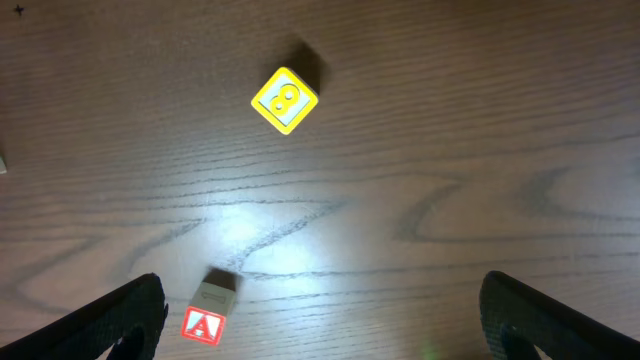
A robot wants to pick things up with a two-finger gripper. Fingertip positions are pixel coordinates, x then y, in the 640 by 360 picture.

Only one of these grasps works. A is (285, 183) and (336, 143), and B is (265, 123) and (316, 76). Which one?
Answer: B

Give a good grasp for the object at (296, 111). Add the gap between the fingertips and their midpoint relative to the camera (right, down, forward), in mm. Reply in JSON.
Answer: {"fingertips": [[258, 70], [317, 125]], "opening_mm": 52, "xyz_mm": [-19, -52, 213]}

